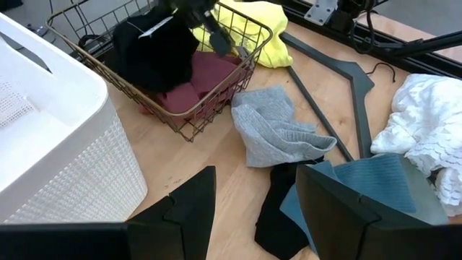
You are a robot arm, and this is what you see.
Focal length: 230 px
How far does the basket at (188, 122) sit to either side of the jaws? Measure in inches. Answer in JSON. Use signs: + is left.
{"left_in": 3.4}

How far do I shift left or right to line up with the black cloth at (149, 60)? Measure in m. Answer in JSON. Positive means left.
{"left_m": 0.137}

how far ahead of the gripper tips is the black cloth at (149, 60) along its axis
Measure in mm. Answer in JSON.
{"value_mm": 272}

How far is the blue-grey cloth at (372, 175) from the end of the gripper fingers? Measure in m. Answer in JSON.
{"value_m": 0.301}

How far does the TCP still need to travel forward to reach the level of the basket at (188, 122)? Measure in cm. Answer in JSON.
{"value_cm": 28.8}

